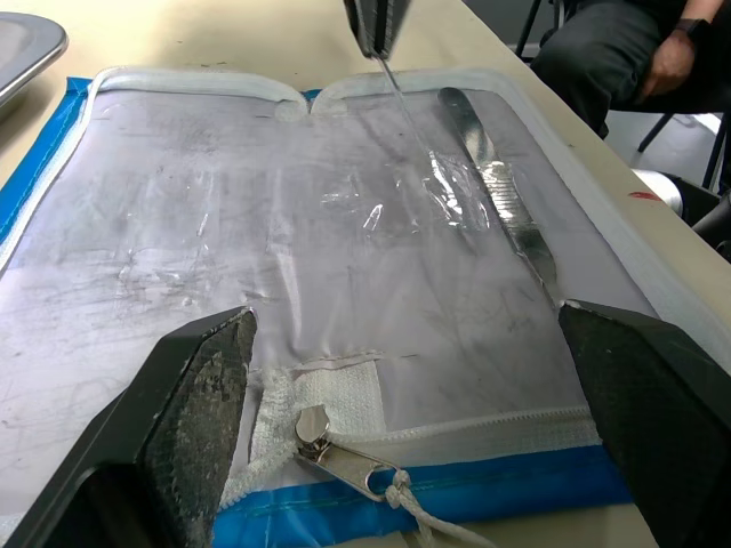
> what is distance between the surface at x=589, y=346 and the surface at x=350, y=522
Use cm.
Estimated: 5.5 cm.
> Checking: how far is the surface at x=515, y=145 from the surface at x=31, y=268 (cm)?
The distance is about 14.9 cm.
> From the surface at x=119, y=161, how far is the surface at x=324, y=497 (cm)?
Just about 12.1 cm.
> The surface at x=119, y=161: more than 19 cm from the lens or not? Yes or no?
No
